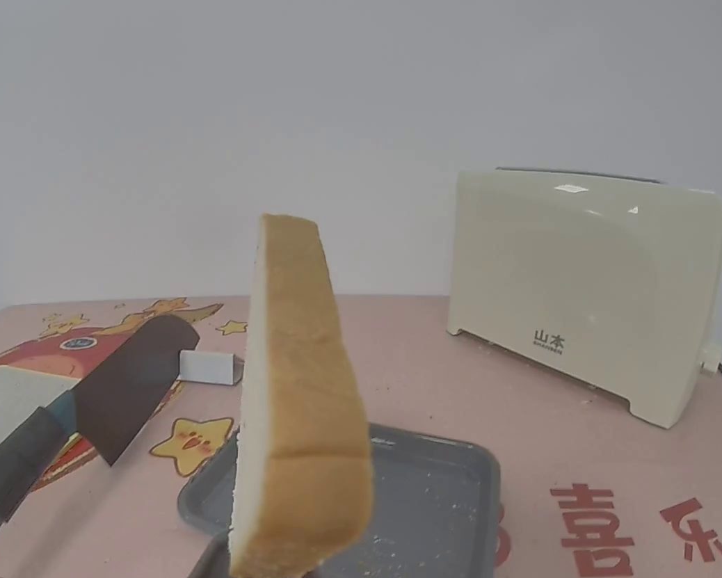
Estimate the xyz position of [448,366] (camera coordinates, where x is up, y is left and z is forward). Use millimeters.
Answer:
(-65, -77, 317)

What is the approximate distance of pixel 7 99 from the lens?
1.412 ft

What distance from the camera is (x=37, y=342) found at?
37.3cm

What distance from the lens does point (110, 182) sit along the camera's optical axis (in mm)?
476

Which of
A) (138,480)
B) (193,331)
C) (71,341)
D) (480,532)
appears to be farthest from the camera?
(71,341)

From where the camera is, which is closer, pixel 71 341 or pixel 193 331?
pixel 193 331

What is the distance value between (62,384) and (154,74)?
1.422 ft

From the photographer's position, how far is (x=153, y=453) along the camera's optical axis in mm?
198

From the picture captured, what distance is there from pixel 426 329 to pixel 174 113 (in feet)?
1.41

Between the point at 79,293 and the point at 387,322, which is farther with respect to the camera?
the point at 79,293

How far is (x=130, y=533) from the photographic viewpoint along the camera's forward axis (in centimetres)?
13.7

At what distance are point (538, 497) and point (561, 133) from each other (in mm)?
396

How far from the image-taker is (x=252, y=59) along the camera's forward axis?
41.5 cm

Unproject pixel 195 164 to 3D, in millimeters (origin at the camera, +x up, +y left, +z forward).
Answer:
(181, 219, 461)

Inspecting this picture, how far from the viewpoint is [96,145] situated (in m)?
0.46

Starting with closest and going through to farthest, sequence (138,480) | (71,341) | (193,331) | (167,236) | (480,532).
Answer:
(480,532) < (138,480) < (193,331) < (71,341) < (167,236)

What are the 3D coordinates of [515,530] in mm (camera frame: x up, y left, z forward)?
(-116, -86, 159)

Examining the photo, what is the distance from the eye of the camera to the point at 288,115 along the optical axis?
0.43m

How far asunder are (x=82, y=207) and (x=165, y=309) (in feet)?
0.83

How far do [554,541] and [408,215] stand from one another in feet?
1.23

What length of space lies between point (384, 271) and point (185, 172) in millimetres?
307

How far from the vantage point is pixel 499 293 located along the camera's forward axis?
320 millimetres

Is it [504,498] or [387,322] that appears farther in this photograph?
[387,322]
